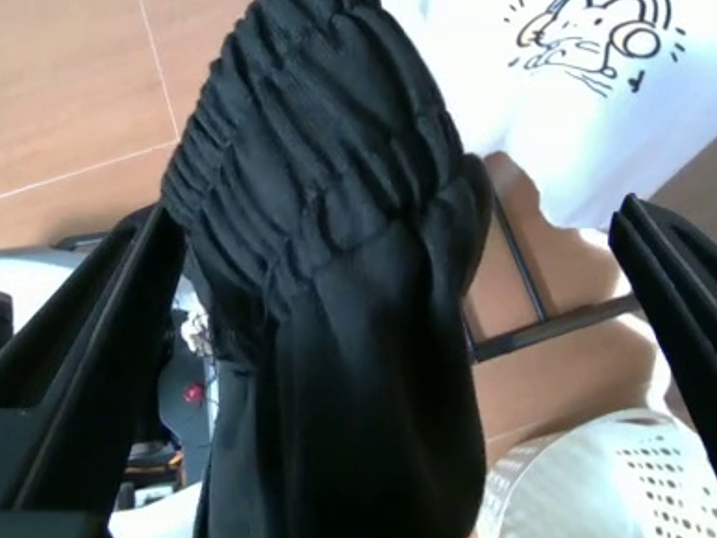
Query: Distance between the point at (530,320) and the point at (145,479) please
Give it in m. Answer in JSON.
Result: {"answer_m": 0.77}
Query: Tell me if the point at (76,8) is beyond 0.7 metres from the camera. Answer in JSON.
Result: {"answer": true}
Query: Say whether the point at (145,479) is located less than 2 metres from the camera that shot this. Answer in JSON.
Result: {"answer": true}
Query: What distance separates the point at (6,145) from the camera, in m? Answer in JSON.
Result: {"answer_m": 1.24}
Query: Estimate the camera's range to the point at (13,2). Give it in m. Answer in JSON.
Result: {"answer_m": 1.30}
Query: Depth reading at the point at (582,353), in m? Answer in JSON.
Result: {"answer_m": 1.20}
